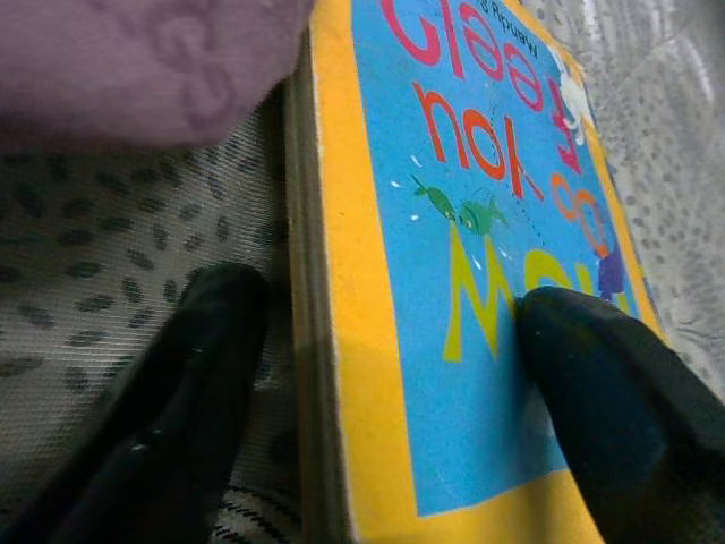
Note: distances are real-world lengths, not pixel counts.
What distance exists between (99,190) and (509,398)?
87 mm

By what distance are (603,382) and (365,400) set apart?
37mm

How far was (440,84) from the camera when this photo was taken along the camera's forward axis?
0.382 feet

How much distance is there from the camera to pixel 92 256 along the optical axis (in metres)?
0.08

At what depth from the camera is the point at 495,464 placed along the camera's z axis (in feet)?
0.28

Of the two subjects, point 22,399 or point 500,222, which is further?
point 500,222

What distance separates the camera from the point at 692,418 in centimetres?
5.8

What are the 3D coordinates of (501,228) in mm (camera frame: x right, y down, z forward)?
(34, -11, 115)

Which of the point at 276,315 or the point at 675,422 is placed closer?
the point at 675,422

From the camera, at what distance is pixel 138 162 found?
8.3 centimetres

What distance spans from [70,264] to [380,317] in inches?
2.07

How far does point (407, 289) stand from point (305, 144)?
0.03 metres

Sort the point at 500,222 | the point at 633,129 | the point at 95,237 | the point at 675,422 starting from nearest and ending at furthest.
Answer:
the point at 675,422 < the point at 95,237 < the point at 500,222 < the point at 633,129

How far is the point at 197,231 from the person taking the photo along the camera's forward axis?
0.09 metres

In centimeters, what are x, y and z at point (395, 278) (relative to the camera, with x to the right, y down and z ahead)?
(0.6, 0.1, 8.4)

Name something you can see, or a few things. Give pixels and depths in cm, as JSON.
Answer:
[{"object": "book", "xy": [475, 285], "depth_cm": 10.0}]

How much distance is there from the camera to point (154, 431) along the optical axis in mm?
60

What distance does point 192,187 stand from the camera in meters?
0.09
